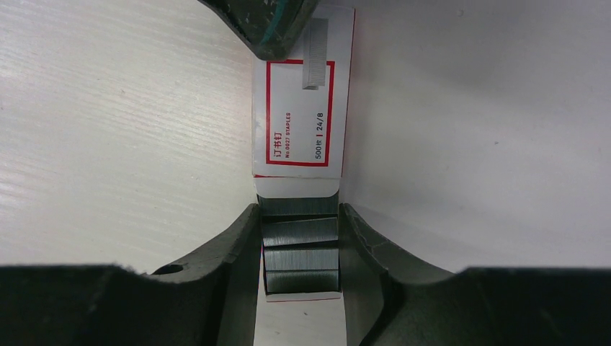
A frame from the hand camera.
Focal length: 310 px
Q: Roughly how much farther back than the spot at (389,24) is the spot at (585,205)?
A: 2.7 centimetres
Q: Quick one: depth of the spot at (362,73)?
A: 13.3 centimetres
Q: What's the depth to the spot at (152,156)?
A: 14.4 centimetres
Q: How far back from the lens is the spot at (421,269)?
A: 7.3 centimetres
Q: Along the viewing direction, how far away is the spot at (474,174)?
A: 14.9 centimetres
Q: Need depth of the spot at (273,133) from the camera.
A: 12.9 centimetres
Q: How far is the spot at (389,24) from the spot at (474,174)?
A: 8.0 centimetres
